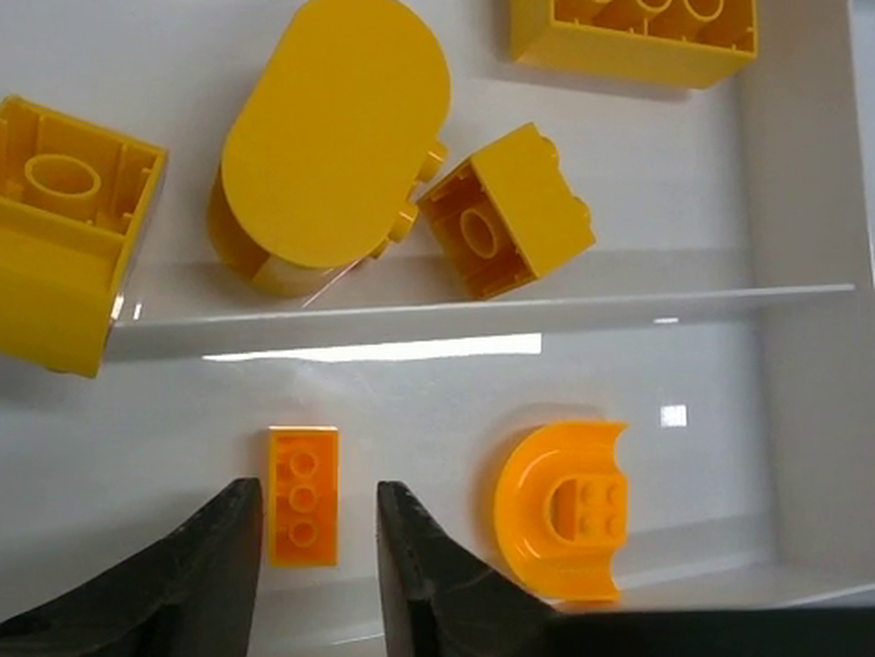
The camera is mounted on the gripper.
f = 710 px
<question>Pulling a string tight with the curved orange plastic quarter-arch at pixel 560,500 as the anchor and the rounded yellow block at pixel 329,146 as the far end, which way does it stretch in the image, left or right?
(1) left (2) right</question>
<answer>(1)</answer>
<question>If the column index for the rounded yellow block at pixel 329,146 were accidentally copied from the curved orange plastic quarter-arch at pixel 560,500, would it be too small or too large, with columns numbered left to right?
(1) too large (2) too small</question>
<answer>(1)</answer>
